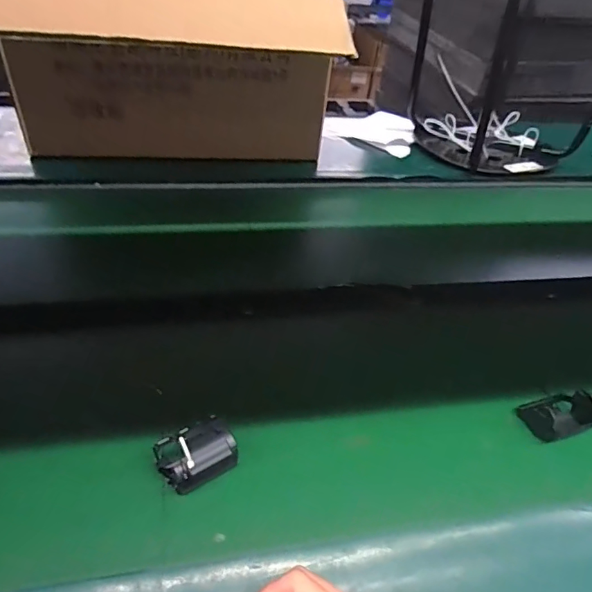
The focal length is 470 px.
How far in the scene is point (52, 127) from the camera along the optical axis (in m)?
0.80

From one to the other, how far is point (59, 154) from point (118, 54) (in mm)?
184

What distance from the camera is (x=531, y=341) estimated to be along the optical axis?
96.6 cm

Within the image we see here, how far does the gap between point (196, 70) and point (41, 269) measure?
460 mm

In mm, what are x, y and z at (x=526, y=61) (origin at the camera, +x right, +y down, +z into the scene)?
(511, -510, 1148)

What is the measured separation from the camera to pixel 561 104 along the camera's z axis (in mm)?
1302

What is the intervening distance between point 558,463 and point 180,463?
1.306 ft

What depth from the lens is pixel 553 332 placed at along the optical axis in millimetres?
961

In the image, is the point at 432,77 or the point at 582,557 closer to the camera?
the point at 582,557

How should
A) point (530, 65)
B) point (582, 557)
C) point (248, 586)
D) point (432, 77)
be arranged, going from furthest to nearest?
point (432, 77)
point (530, 65)
point (582, 557)
point (248, 586)

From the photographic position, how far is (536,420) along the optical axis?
50.3 centimetres

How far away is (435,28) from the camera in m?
1.27

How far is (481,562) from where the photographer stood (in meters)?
0.37

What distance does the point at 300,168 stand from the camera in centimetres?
95.4

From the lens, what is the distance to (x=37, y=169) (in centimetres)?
85.6

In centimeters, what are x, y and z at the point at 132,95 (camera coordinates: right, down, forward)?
(-26.9, -32.0, 81.6)

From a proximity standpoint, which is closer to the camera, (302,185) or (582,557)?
(582,557)

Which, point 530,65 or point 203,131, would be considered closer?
point 203,131

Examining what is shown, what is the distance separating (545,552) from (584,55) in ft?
3.92

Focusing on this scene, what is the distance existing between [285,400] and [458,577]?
1.202ft

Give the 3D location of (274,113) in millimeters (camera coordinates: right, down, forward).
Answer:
(-40, -315, 885)

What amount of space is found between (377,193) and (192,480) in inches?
28.93

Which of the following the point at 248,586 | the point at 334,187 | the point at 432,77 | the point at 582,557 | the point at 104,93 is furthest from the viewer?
the point at 432,77
